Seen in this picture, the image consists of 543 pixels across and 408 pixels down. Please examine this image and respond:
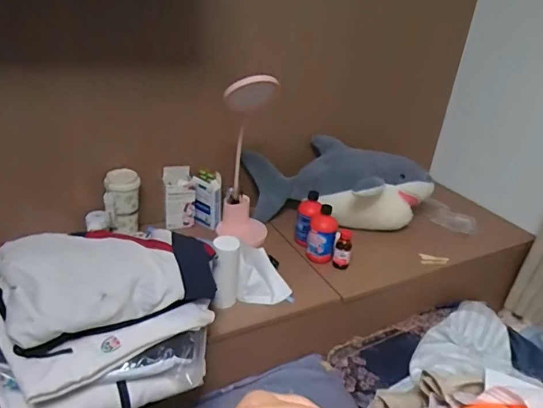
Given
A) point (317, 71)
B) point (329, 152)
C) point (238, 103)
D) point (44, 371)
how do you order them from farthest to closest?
point (317, 71)
point (329, 152)
point (238, 103)
point (44, 371)

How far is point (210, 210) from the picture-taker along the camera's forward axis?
4.027 feet

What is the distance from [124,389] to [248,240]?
0.593m

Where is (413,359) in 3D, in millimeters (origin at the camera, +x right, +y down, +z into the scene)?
(353, 387, 1080)

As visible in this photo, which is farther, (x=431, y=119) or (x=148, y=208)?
(x=431, y=119)

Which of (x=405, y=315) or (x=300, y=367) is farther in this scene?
(x=405, y=315)

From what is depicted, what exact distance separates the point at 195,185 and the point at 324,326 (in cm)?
51.2

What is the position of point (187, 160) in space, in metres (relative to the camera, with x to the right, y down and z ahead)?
(-0.258, -0.132, 1.337)

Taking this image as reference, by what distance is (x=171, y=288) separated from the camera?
0.776 m

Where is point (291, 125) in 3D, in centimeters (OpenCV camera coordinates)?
(7.8, -31.3, 173.5)

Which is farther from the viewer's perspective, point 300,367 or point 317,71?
point 317,71

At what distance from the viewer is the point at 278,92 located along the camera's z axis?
1.623 m

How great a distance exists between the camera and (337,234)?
3.731ft

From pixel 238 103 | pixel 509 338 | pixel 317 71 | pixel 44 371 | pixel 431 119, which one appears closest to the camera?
pixel 44 371

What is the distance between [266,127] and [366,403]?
1.026 meters

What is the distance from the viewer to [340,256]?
1.131 meters

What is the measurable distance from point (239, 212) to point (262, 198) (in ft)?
0.298

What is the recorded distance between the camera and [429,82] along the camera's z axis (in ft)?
6.310

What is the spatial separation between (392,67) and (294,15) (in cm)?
52.0

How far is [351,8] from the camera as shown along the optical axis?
5.660ft

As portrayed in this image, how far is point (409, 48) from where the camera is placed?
6.083 feet

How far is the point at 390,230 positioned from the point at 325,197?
0.825 feet

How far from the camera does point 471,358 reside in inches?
42.70
